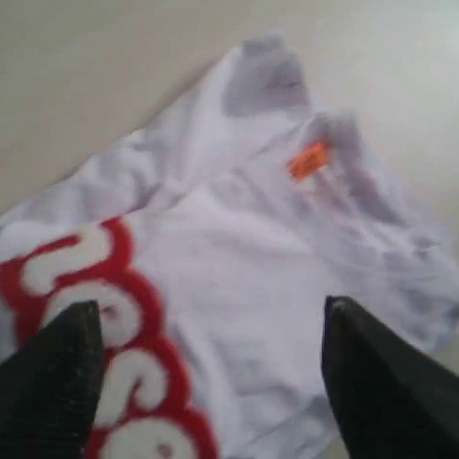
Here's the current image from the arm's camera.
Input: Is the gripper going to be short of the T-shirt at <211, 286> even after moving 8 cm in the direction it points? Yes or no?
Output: Yes.
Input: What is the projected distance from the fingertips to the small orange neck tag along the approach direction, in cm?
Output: 23.2
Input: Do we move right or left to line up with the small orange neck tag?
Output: right
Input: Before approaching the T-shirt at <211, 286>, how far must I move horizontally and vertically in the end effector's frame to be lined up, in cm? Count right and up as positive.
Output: 0.1, -7.0
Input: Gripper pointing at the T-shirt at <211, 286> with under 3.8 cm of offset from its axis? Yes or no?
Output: No.
